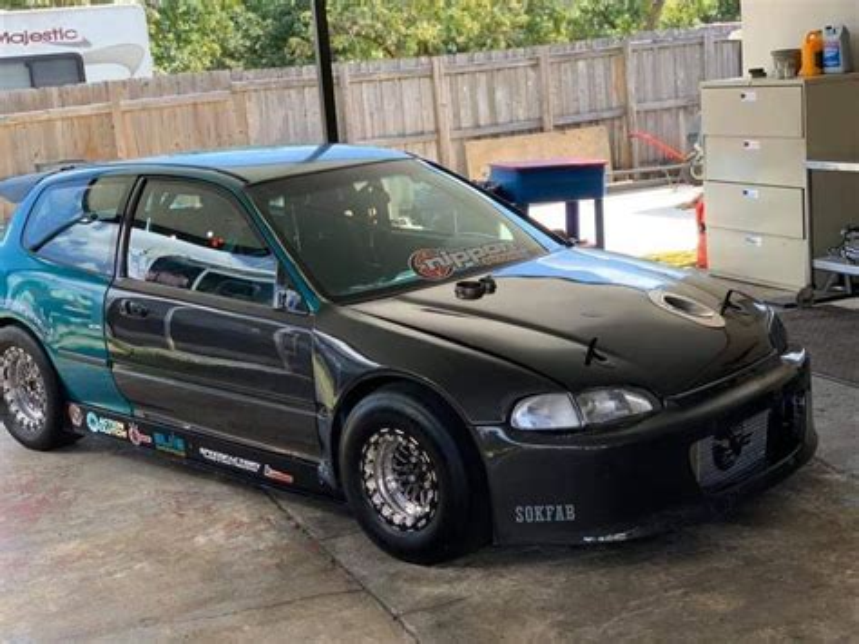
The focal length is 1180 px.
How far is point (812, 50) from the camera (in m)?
8.484
